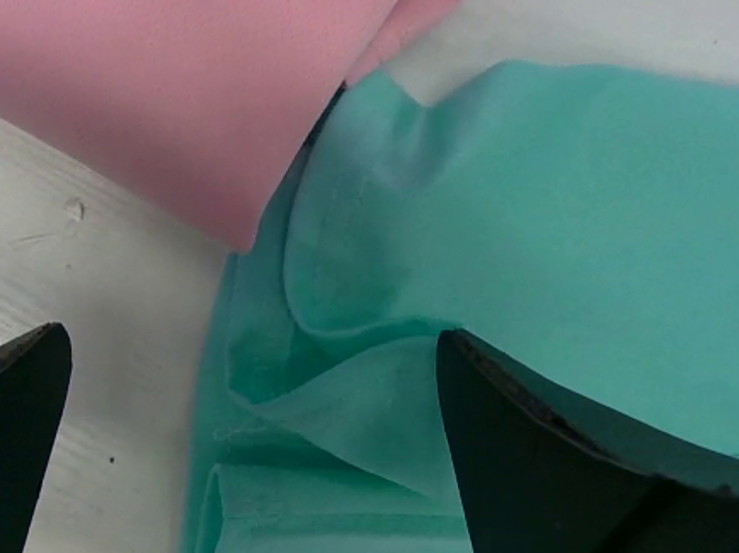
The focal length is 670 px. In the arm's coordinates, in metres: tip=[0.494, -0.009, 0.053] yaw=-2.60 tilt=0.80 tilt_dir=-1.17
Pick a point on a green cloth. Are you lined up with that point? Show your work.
Green cloth: pixel (618, 225)
Going straight down, the gripper lands at: (246, 321)
Offset right in the picture ≈ 0.101 m
Offset up in the picture ≈ 0.024 m
Picture right, in the arm's axes = (cos(yaw), sin(yaw)) = (cos(-2.60), sin(-2.60)) = (-0.857, -0.516)
Picture up, in the arm's axes = (-sin(yaw), cos(yaw)) = (0.516, -0.857)
Move = offset right × picture right + offset up × picture up = 0.101 × (-0.857, -0.516) + 0.024 × (0.516, -0.857) = (-0.074, -0.073) m
New position = tip + move = (0.494, -0.009) + (-0.074, -0.073) = (0.420, -0.082) m
Length of the move = √((-0.074)² + (-0.073)²) = 0.104 m
Lined up (within 0.02 m)? 0.104 ≥ 0.02, so no
